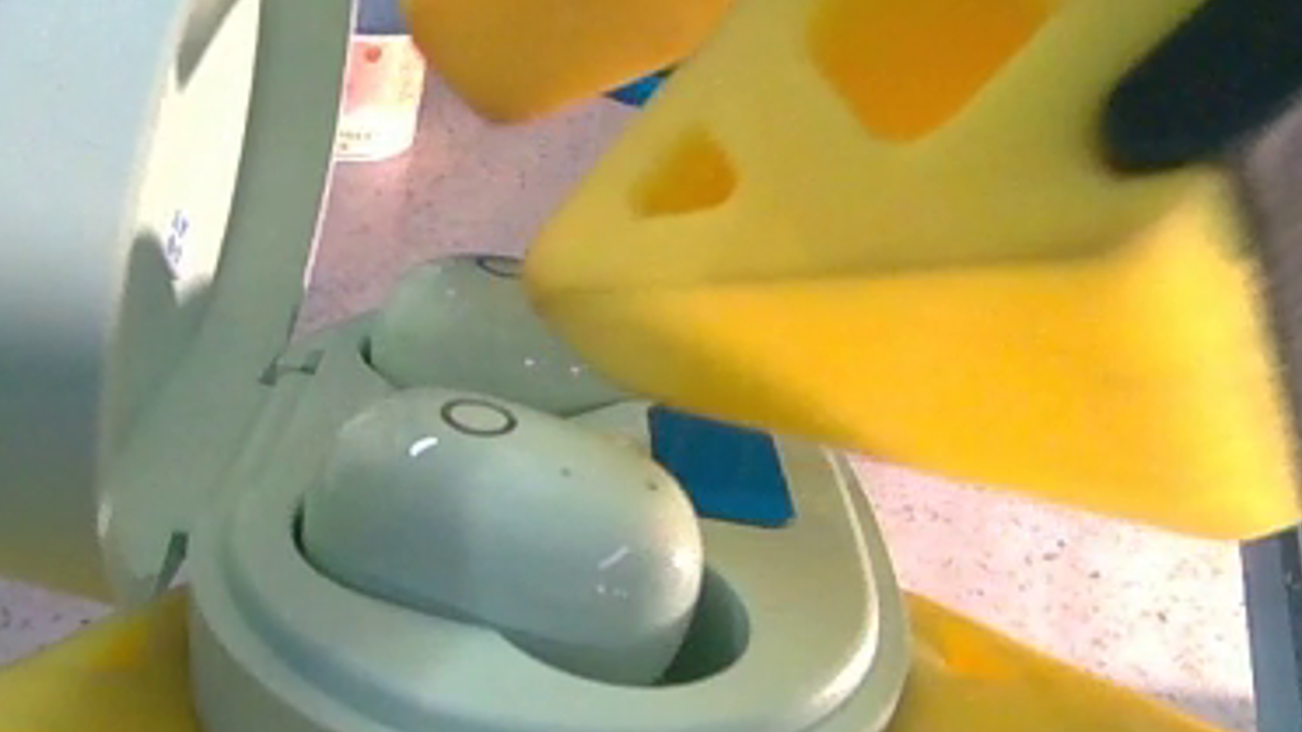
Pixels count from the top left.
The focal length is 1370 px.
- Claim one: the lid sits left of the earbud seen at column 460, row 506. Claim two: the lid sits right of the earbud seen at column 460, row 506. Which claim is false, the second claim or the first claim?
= the second claim
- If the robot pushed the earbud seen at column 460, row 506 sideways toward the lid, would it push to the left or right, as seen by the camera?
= left
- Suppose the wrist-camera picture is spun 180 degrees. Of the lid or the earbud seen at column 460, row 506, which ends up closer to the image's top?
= the earbud
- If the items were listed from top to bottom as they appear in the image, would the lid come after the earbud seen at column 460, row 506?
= no
